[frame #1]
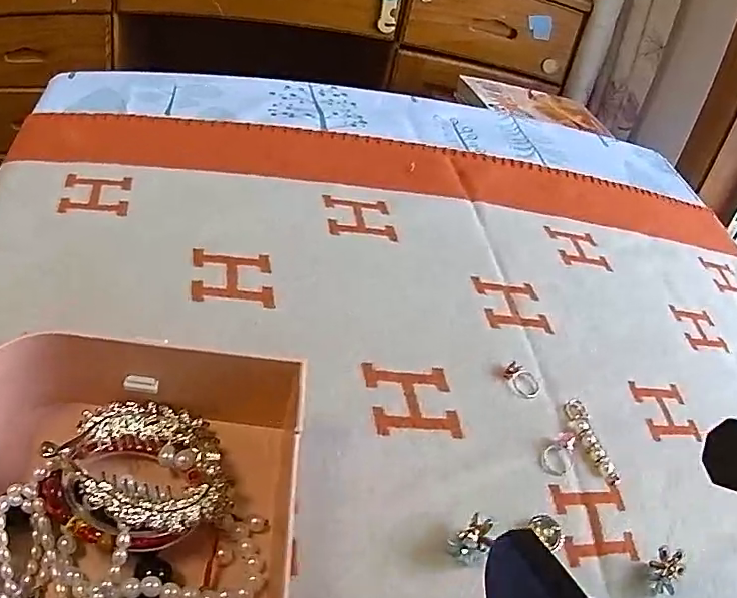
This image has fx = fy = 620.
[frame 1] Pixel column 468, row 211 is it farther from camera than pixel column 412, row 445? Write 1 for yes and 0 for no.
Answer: 1
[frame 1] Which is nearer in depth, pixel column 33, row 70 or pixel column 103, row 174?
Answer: pixel column 103, row 174
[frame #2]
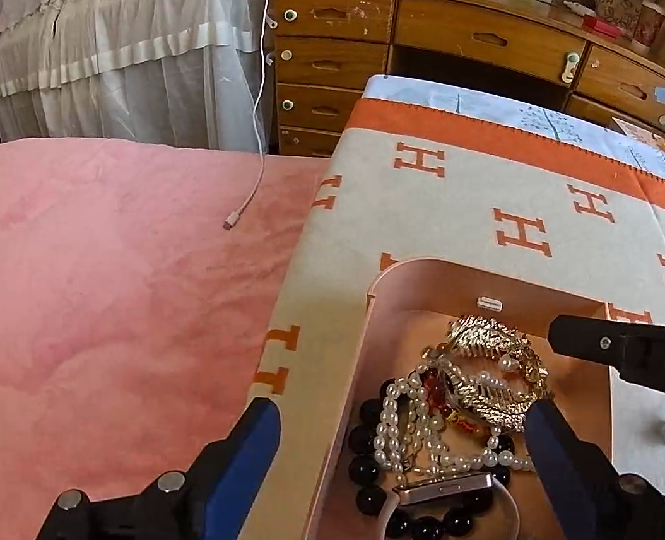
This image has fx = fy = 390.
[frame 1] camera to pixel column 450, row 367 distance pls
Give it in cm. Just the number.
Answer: 33.2
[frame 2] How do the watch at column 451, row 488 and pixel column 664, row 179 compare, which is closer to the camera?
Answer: watch at column 451, row 488
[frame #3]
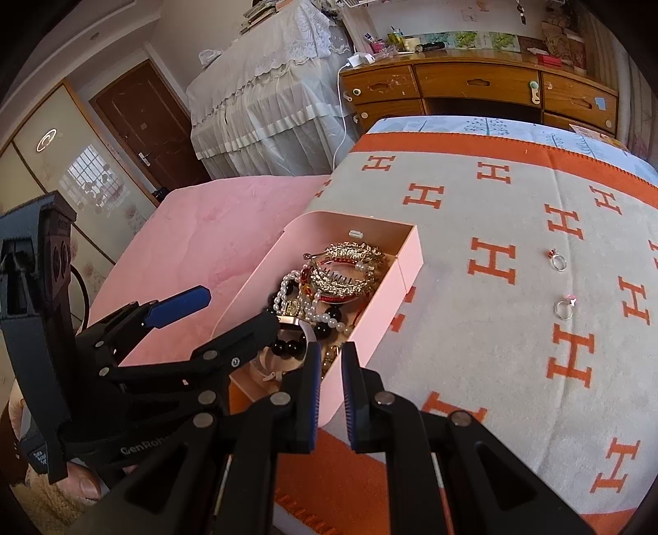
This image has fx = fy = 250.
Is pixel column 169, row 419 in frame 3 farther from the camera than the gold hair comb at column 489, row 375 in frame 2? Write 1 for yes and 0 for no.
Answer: 0
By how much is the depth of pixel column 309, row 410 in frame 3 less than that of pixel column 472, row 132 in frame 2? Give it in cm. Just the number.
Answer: 30.7
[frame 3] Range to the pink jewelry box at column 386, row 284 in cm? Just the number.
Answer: 17.4
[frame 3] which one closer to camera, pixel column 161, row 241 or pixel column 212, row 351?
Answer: pixel column 212, row 351
